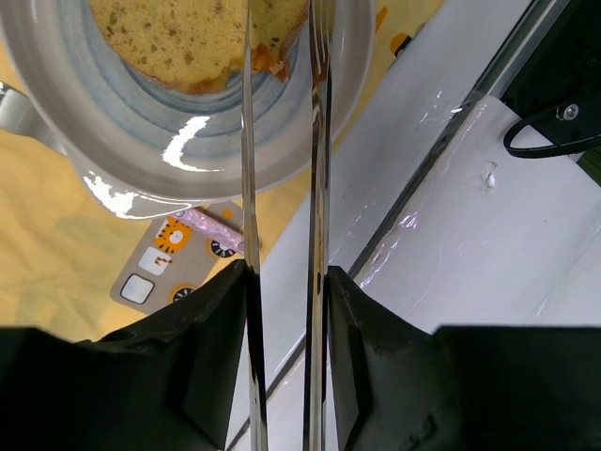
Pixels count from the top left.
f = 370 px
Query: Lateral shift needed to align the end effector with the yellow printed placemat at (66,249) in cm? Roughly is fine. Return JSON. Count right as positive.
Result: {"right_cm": -14}
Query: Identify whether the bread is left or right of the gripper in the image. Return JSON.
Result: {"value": "left"}
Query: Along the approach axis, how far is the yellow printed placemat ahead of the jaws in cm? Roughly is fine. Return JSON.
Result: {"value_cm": 6}
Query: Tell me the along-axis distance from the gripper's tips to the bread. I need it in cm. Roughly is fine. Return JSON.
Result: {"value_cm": 10}
